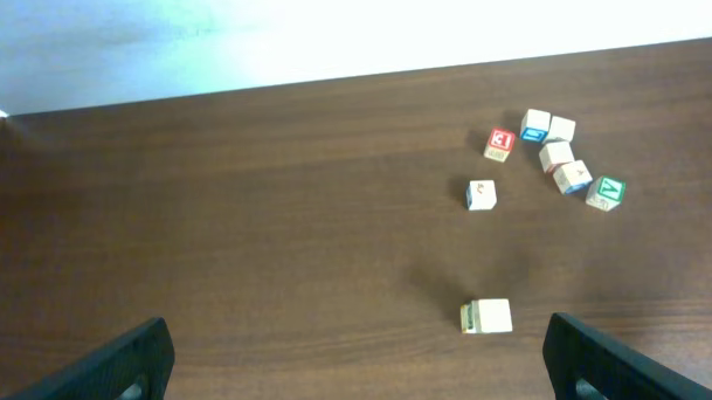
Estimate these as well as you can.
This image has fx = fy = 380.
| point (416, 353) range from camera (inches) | 17.7 |
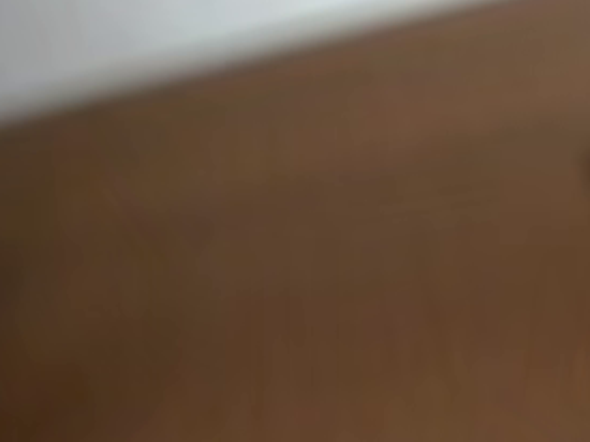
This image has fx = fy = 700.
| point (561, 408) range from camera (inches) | 13.6 |
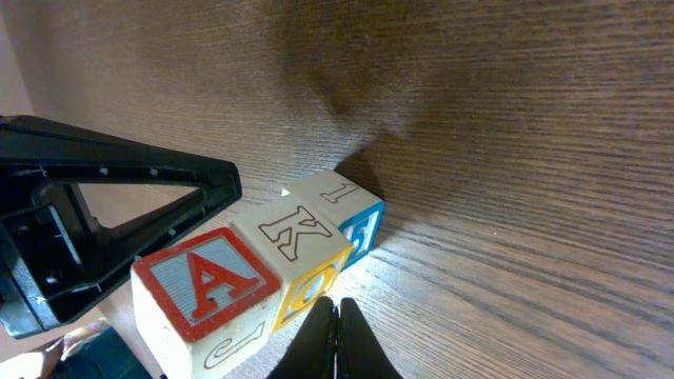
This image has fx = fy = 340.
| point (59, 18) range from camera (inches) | 14.4 |
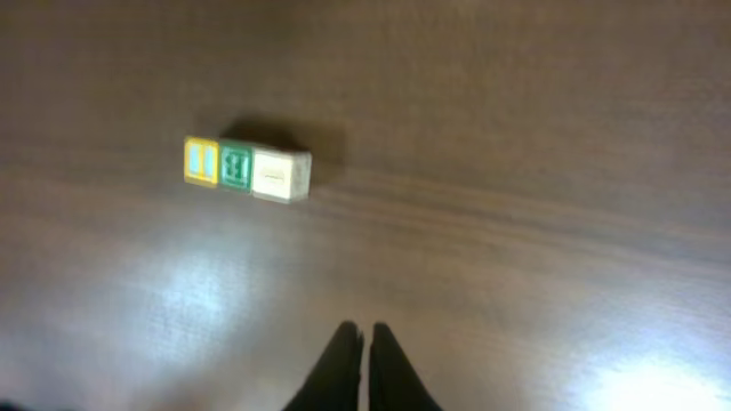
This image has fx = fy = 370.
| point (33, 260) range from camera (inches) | 16.3 |
